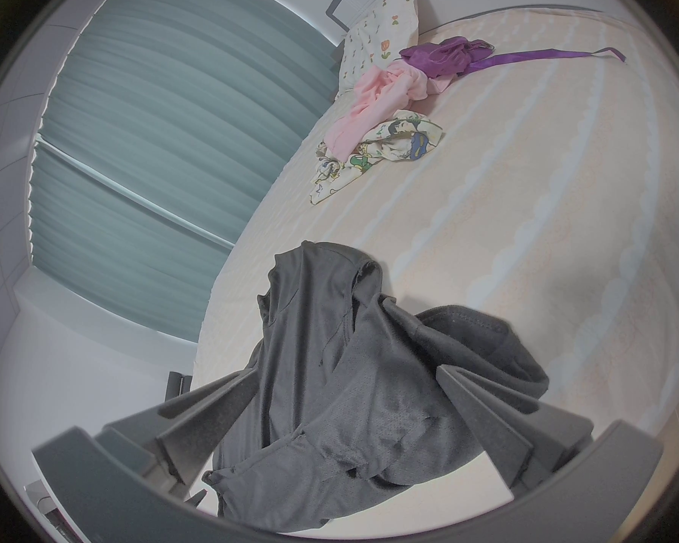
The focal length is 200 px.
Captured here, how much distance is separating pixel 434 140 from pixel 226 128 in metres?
1.533

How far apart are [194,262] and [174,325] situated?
100.7 cm

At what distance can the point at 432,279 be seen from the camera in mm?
157

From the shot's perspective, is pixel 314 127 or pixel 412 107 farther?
pixel 314 127

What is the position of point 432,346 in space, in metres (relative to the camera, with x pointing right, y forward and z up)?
(0.058, 0.110, -0.047)

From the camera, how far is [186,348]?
6.564 feet

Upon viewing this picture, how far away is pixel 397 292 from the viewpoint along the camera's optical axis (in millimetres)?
179

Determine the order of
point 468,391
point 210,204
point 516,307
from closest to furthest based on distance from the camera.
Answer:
point 468,391 → point 516,307 → point 210,204

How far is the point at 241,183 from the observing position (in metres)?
1.359

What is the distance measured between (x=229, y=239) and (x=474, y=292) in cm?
182.7

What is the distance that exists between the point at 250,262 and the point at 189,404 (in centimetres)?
66.0

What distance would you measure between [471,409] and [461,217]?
15.4cm

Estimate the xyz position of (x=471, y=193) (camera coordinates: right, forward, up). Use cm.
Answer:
(12.4, 15.7, 7.5)

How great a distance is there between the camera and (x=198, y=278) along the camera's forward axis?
5.498 ft

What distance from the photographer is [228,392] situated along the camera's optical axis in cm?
6.5

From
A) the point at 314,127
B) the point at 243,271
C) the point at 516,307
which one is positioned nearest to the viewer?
the point at 516,307

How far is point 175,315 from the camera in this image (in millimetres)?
1806

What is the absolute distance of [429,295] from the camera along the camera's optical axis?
15.4 centimetres

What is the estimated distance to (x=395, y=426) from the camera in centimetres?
10.5

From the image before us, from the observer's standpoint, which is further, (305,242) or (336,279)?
(305,242)

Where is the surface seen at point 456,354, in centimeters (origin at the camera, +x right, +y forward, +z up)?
(6.8, 9.8, -4.8)

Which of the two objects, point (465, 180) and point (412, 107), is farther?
point (412, 107)

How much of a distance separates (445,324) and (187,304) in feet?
7.929
